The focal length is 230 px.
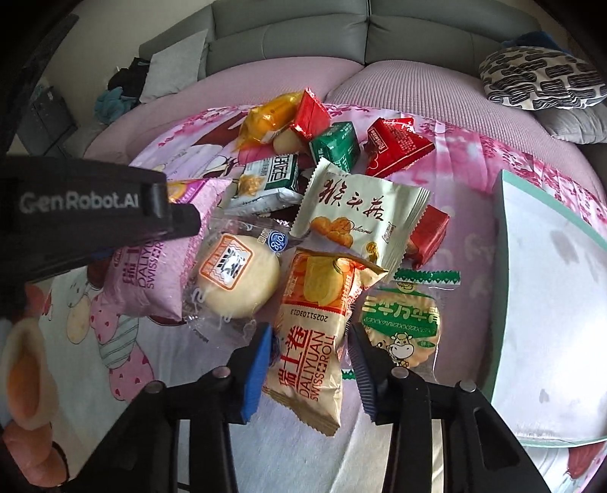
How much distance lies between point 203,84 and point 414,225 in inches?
36.73

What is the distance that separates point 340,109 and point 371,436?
39.7 centimetres

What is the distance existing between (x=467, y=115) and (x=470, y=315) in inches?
14.87

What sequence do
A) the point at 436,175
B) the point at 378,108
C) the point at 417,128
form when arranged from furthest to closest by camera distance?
the point at 378,108 > the point at 417,128 > the point at 436,175

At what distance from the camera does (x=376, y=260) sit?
0.437 feet

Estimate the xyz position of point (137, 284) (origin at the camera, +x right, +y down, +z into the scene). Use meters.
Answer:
(-0.084, 0.009, 0.092)

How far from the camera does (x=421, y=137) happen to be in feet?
0.53

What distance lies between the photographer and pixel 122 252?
3.82 inches

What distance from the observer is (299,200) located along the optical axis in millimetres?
186

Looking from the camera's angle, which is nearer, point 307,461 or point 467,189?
point 307,461

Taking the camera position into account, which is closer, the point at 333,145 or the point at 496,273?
the point at 496,273

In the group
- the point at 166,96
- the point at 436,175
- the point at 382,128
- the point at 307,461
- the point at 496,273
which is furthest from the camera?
the point at 166,96

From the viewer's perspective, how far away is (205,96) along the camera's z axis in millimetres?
501

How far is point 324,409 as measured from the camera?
0.10 m

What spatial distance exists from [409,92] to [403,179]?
296mm

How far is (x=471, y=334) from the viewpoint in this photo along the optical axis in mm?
126

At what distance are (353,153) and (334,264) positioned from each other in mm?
153

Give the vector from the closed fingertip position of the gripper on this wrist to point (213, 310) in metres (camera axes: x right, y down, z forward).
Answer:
(-0.058, -0.010, 0.002)

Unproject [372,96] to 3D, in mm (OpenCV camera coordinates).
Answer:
(123, -325, 342)

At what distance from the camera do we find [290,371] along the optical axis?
0.11 m

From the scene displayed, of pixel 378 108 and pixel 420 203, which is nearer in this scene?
pixel 420 203

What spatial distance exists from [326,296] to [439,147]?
0.817ft

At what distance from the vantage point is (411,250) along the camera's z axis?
14.8cm

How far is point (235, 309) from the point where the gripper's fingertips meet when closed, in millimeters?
46

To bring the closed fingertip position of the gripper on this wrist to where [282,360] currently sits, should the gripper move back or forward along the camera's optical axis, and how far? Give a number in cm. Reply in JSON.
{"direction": "back", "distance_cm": 1.9}

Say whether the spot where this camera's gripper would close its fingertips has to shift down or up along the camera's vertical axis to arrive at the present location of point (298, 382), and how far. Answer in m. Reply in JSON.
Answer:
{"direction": "down", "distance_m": 0.020}

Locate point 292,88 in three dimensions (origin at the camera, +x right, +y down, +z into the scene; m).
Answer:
(-0.035, -0.411, 0.417)
